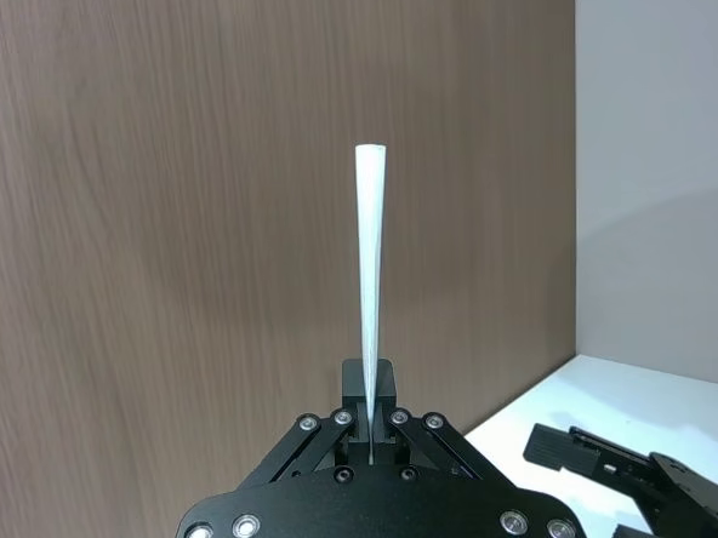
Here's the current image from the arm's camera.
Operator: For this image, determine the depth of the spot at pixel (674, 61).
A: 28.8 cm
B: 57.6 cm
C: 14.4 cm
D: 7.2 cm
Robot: B
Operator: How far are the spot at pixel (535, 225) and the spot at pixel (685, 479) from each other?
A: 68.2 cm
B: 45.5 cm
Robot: B
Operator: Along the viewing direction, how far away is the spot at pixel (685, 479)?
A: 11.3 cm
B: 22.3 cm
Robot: B
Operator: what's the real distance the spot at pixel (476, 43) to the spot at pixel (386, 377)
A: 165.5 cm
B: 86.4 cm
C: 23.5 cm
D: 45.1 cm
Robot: D
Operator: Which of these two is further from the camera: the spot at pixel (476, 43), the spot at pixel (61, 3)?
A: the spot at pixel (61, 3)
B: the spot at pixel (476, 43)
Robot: B
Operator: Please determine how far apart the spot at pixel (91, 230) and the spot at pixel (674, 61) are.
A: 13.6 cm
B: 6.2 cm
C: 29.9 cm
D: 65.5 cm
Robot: D
